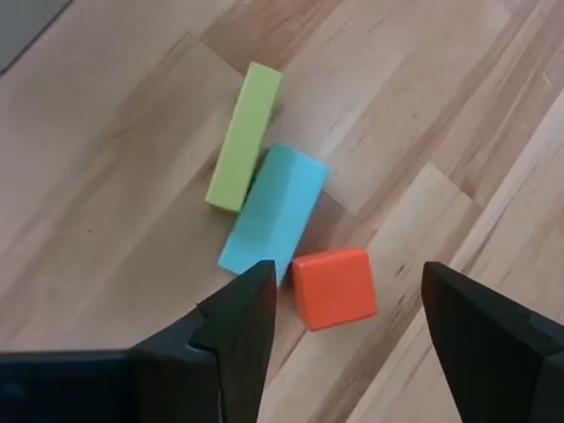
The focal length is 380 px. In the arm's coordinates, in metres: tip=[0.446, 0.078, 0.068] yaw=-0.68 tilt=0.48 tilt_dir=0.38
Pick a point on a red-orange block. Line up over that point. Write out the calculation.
Red-orange block: pixel (330, 274)
Spot straight below the gripper: (318, 268)
Offset right in the image ≈ 0.005 m
Offset up in the image ≈ -0.003 m
Image right, in the arm's axes = (cos(yaw), sin(yaw)) = (cos(-0.68), sin(-0.68)) = (0.778, -0.629)
Image up, in the arm's axes = (-sin(yaw), cos(yaw)) = (0.629, 0.778)
Move = offset right * image right + offset up * image up = 0.005 * (0.778, -0.629) + (-0.003) * (0.629, 0.778) = (0.002, -0.005) m
Goal = tip + move = (0.446, 0.078) + (0.002, -0.005) = (0.448, 0.073) m
Length of the move = sqrt(0.002^2 + (-0.005)^2) = 0.005 m
Already lined up (within 0.02 m)? 0.005 < 0.02, so yes
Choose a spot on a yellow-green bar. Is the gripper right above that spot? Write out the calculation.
Yellow-green bar: pixel (240, 153)
Spot straight below the gripper: (318, 268)
Offset right in the image ≈ -0.033 m
Offset up in the image ≈ 0.047 m
Image right, in the arm's axes = (cos(yaw), sin(yaw)) = (cos(-0.68), sin(-0.68)) = (0.778, -0.629)
Image up, in the arm's axes = (-sin(yaw), cos(yaw)) = (0.629, 0.778)
Move = offset right * image right + offset up * image up = -0.033 * (0.778, -0.629) + 0.047 * (0.629, 0.778) = (0.004, 0.057) m
Goal = tip + move = (0.446, 0.078) + (0.004, 0.057) = (0.450, 0.135) m
Length of the move = sqrt(0.004^2 + 0.057^2) = 0.057 m
Lined up (within 0.02 m)? 0.057 >= 0.02, so no
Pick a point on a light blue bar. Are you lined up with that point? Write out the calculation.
Light blue bar: pixel (283, 194)
Spot straight below the gripper: (318, 268)
Offset right in the image ≈ -0.013 m
Offset up in the image ≈ 0.032 m
Image right, in the arm's axes = (cos(yaw), sin(yaw)) = (cos(-0.68), sin(-0.68)) = (0.778, -0.629)
Image up, in the arm's axes = (-sin(yaw), cos(yaw)) = (0.629, 0.778)
Move = offset right * image right + offset up * image up = -0.013 * (0.778, -0.629) + 0.032 * (0.629, 0.778) = (0.010, 0.033) m
Goal = tip + move = (0.446, 0.078) + (0.010, 0.033) = (0.456, 0.111) m
Length of the move = sqrt(0.010^2 + 0.033^2) = 0.034 m
Lined up (within 0.02 m)? 0.034 >= 0.02, so no
